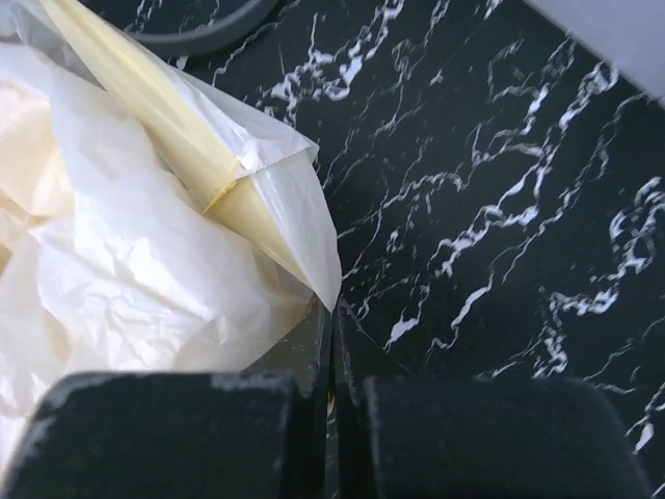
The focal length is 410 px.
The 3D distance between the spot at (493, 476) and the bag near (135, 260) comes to 0.112m.
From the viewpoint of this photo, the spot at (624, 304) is 0.381m away.
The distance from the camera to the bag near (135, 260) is 0.116m.
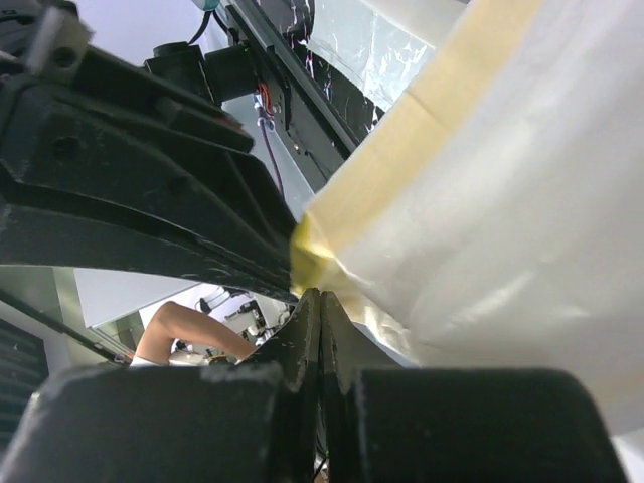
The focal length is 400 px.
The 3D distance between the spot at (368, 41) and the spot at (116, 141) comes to 0.233m.
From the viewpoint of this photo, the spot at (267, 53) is 0.489m away.
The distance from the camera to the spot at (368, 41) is 0.288m.
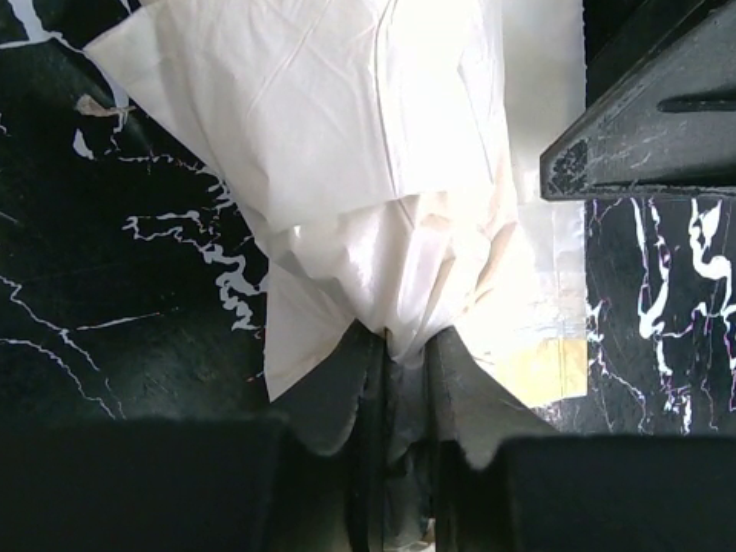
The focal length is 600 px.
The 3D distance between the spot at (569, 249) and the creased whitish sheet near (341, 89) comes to 0.132m.
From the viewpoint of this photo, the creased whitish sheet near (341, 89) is 0.101m away.
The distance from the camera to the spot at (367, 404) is 0.091m.
